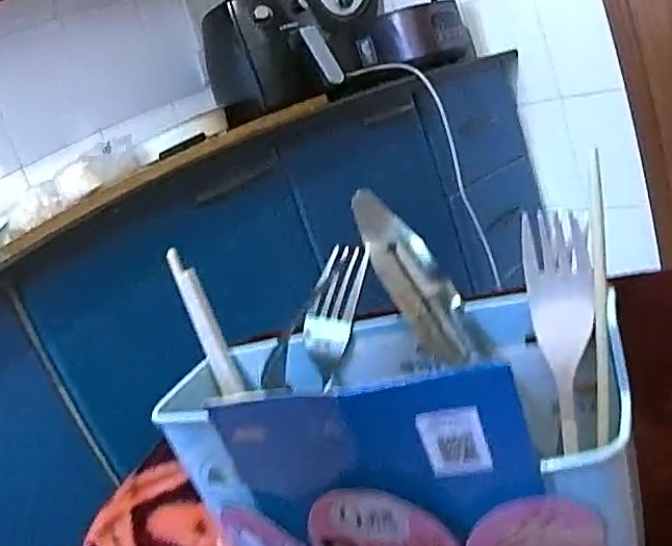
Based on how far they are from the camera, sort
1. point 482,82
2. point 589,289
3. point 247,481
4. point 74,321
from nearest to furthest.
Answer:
point 589,289 < point 247,481 < point 74,321 < point 482,82

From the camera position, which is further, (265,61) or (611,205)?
(611,205)

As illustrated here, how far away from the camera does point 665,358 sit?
348 mm

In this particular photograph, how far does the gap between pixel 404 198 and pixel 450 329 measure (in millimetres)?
1001

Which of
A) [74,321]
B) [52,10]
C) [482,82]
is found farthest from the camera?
[482,82]

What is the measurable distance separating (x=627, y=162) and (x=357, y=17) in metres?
0.775

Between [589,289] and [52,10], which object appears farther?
[52,10]

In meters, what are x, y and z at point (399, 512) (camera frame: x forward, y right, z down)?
(0.207, 0.021, 0.082)

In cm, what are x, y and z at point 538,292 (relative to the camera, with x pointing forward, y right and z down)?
(23.0, 7.5, 0.6)

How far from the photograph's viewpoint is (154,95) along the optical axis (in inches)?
55.86

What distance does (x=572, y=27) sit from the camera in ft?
4.483

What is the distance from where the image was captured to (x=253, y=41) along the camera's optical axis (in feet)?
4.044

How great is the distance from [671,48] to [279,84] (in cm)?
82.6

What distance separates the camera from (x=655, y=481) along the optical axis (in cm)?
26.0

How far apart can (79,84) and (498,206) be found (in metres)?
0.990

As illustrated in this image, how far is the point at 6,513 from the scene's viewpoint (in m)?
0.680

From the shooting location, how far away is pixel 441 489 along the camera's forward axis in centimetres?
20.1

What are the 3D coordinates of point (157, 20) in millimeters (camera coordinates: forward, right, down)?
(1418, -442, -620)

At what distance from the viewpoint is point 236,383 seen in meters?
0.306

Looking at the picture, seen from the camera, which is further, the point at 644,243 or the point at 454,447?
the point at 644,243

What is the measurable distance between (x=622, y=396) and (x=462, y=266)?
3.771ft

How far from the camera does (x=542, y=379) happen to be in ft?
0.793

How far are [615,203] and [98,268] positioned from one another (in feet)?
3.983
